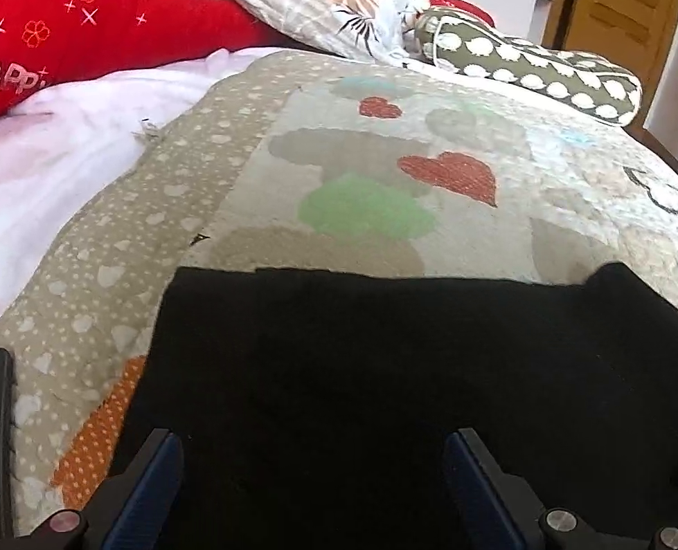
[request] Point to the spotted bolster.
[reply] (543,72)
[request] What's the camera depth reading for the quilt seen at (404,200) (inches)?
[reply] 12.4
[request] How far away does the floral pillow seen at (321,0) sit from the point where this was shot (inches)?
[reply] 21.2
